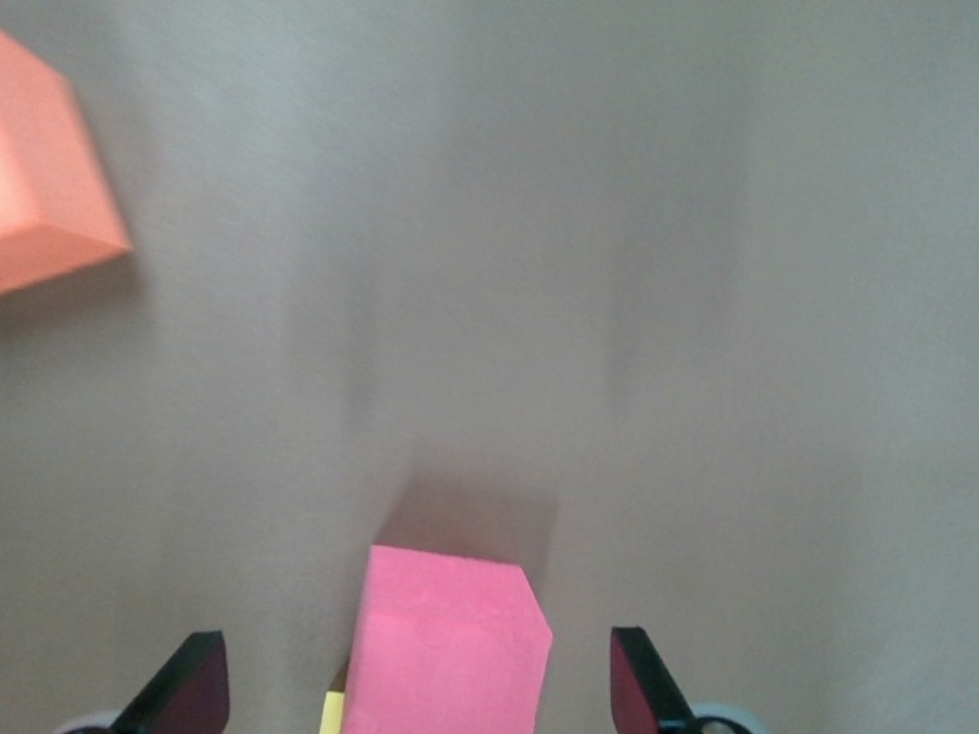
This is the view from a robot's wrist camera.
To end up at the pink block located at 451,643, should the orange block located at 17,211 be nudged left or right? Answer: right
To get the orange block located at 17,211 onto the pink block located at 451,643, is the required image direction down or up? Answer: down
